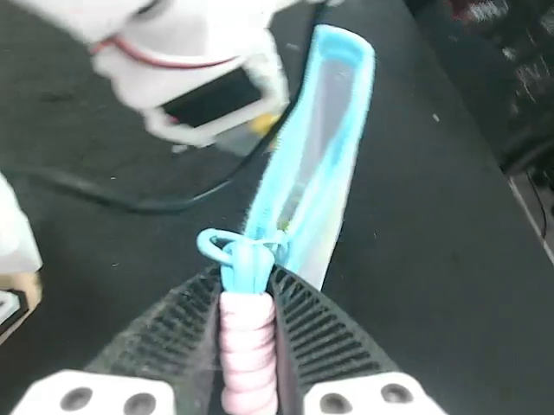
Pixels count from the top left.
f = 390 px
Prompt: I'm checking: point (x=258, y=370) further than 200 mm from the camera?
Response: no

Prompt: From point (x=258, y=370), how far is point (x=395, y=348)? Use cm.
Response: 28.4 cm

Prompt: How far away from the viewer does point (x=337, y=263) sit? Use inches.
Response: 14.4 in

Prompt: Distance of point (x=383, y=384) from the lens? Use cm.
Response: 7.6 cm

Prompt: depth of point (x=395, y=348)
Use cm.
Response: 35.4 cm

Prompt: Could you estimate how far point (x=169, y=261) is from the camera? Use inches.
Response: 12.5 in

